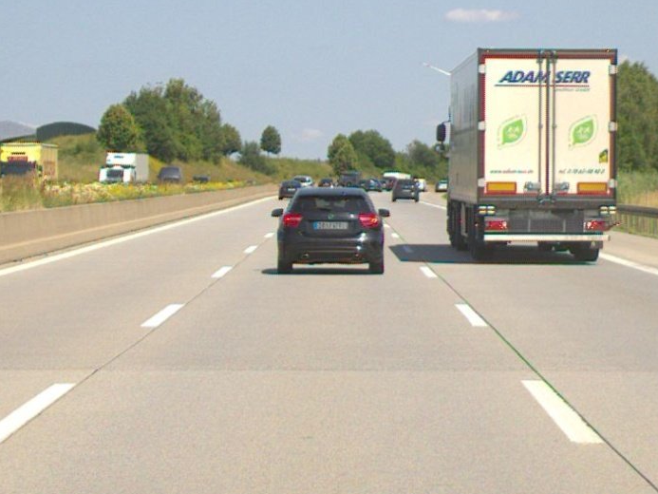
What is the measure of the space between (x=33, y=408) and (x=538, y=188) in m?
38.2

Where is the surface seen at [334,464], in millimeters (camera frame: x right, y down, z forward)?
(31, 1173, 17711)

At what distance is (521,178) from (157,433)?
1567 inches

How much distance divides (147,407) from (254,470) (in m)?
4.87

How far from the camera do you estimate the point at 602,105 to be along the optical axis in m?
59.5

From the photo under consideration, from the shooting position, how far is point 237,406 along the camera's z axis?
72.9 ft

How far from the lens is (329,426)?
20.3 meters

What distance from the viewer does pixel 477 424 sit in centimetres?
2073

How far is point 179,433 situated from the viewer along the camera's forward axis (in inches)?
785

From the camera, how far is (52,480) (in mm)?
16776

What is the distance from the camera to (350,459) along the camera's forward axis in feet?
59.8

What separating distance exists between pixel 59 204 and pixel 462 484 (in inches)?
2040

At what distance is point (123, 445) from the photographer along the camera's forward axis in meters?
19.0

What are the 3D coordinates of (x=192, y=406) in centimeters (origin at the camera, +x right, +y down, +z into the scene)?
(-93, 108, 2221)

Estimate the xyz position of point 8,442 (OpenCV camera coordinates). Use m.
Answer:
(-1.87, 1.13, 18.97)

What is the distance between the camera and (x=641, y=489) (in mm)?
16335

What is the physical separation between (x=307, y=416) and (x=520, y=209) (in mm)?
38585
